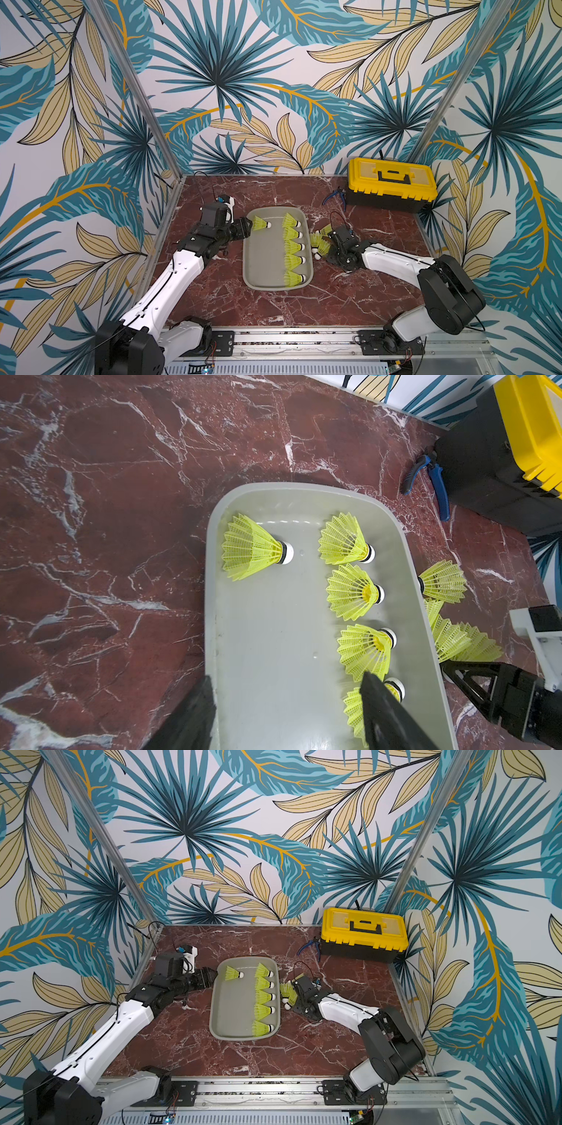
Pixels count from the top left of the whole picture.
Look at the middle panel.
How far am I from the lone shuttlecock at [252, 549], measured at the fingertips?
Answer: 15.5 cm
